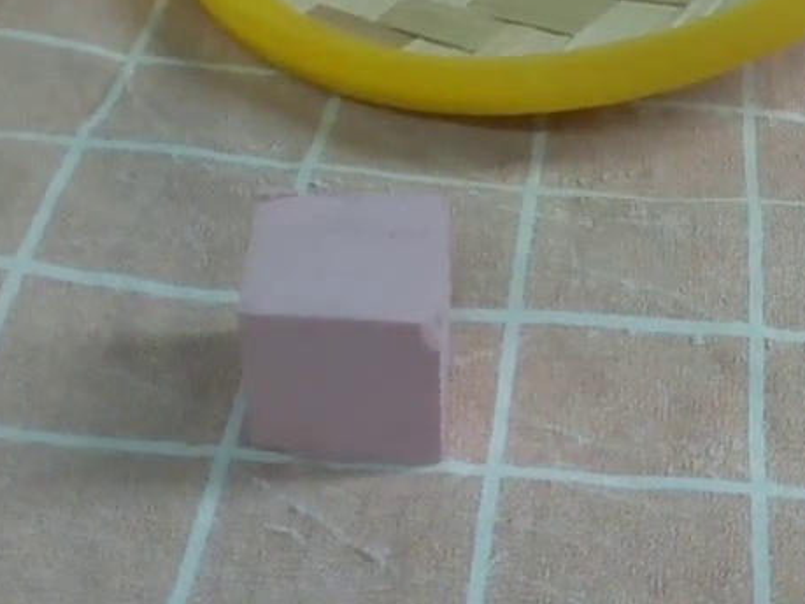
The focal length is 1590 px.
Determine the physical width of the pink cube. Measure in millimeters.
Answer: about 34 mm
